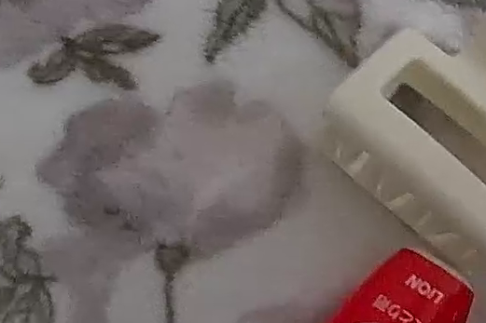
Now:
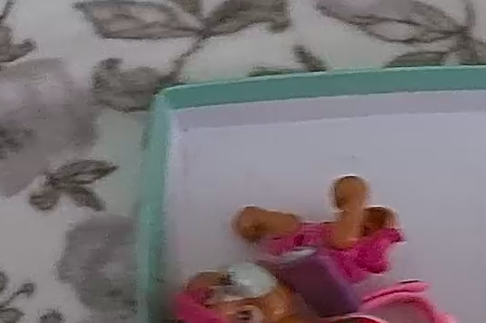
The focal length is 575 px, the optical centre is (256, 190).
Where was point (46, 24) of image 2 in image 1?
out of view
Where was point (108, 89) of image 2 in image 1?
out of view
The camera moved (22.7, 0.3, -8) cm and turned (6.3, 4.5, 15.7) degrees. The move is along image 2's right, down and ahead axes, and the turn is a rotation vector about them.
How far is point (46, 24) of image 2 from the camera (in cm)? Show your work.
In image 1: out of view, so can't triangulate
Depth by eye: about 24.2 cm
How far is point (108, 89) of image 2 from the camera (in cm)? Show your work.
In image 1: out of view, so can't triangulate
Depth by eye: about 21.8 cm
